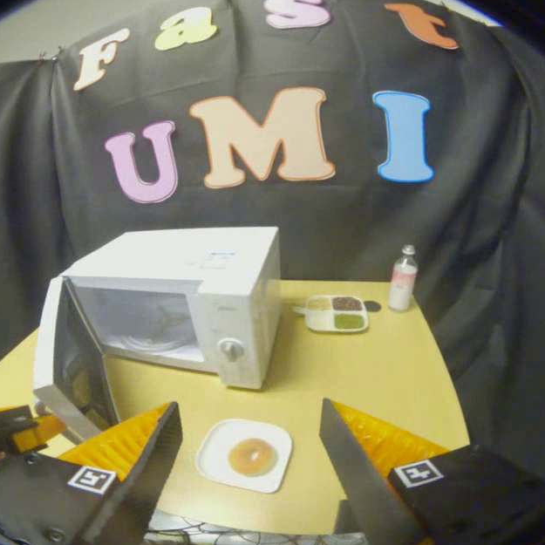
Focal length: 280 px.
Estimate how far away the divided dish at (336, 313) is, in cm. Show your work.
Physical size ≈ 16.1 cm
Edge pixels: (303, 314), (367, 314)
Size in the image = 367 - 303 = 64 px
Distance from the camera = focal length · physical size / size in the image = 280 · 16.1 / 64 = 70.4 cm
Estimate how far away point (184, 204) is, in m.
0.79
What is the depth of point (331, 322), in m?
0.64
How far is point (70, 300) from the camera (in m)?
0.50
